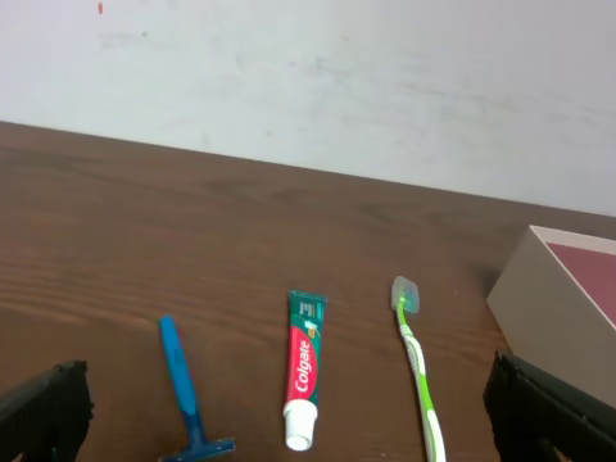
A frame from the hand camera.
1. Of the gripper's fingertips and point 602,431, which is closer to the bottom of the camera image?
Point 602,431 is closer to the bottom edge than the gripper's fingertips.
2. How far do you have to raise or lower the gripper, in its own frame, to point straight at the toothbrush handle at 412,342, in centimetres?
The TCP, moving up or down in the gripper frame to center on the toothbrush handle at 412,342, needs to go 15.6 cm down.
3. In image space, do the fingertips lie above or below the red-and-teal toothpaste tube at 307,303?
In the image, the fingertips are below the red-and-teal toothpaste tube at 307,303.
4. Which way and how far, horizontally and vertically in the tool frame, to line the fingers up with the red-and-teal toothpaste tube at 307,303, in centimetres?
It's 2.3 cm to the right and 13.7 cm down.
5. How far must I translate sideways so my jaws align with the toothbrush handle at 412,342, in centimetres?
Maybe 10.7 cm to the right.
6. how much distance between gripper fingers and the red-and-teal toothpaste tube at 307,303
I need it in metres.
The gap is 0.260 m.
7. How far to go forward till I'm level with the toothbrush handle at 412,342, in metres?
Looks like 0.193 m.
